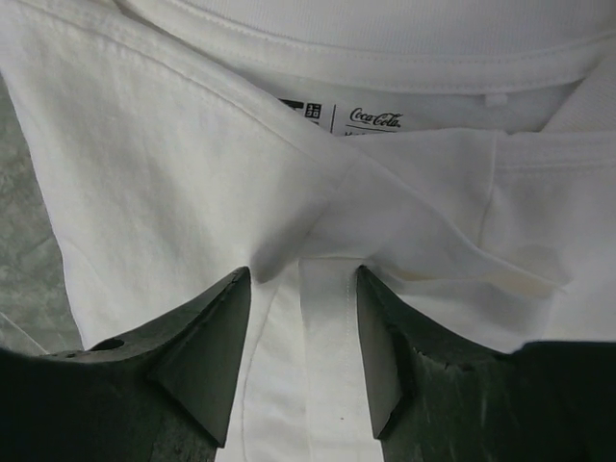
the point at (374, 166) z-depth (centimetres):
12.4
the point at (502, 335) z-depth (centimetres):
14.5
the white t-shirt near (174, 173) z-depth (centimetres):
14.3
